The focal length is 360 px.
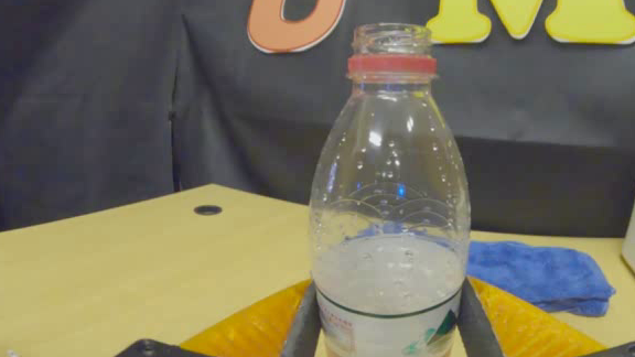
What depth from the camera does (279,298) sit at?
0.13 metres

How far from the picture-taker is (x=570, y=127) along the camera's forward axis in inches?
15.31

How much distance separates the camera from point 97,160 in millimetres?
782

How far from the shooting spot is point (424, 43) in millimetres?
104

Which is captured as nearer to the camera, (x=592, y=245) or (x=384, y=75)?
(x=384, y=75)

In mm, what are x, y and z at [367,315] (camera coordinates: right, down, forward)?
(15, 54, 113)

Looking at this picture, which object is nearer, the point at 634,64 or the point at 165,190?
the point at 634,64

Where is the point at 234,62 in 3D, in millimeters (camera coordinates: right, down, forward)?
(-209, -302, 783)

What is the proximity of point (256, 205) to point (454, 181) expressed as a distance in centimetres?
64.7

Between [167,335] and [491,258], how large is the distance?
401mm

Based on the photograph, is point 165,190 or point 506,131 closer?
point 506,131

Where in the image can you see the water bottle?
(389,241)

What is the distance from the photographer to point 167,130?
948mm

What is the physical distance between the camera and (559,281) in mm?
323

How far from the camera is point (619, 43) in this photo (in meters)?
0.31

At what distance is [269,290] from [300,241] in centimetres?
15.1

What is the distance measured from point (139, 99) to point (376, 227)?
93.9 centimetres

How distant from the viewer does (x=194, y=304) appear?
0.37m
